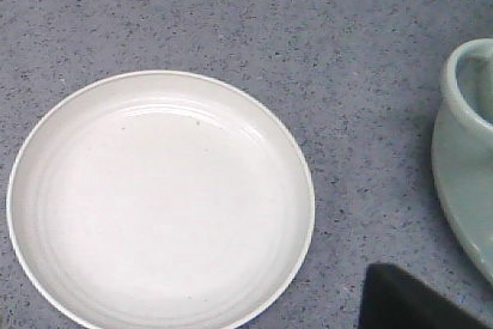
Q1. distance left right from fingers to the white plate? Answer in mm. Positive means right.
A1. -8

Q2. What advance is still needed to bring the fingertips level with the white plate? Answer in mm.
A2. 266

